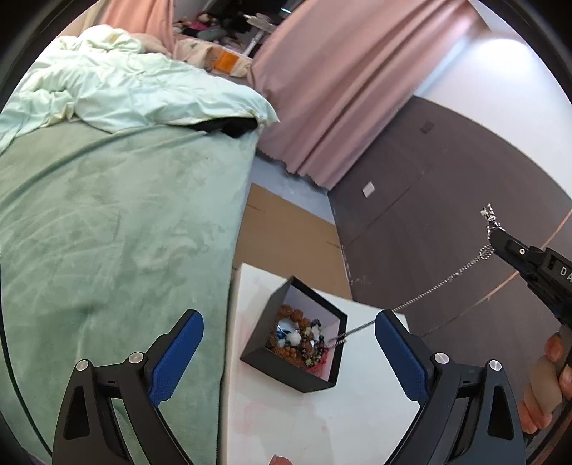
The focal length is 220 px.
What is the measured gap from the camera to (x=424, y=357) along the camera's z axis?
0.065 m

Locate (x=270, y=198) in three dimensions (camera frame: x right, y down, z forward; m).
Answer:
(-0.107, -0.301, 1.305)

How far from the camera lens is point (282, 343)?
0.835ft

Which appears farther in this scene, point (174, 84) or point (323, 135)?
point (323, 135)

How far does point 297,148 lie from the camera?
147.7cm

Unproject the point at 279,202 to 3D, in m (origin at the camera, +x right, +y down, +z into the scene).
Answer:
(-0.051, -0.279, 1.329)

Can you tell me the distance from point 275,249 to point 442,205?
0.832 meters

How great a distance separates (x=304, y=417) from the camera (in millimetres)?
217

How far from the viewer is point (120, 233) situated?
228 mm

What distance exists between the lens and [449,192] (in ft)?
2.621

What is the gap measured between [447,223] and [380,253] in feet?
1.323

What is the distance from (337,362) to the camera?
0.236 metres

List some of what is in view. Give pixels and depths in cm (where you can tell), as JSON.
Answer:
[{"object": "dark wall", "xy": [446, 200], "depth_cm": 80.5}, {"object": "black jewelry box", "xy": [299, 373], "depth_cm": 20.9}, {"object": "white table", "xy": [321, 425], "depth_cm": 21.8}, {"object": "green cover", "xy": [107, 232], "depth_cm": 21.6}, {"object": "chain", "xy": [429, 293]}]

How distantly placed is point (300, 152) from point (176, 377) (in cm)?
158.9

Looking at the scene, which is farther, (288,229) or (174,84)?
(288,229)

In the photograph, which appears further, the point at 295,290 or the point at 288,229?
the point at 288,229

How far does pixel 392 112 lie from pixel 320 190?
88.7cm

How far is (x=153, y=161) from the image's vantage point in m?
0.340
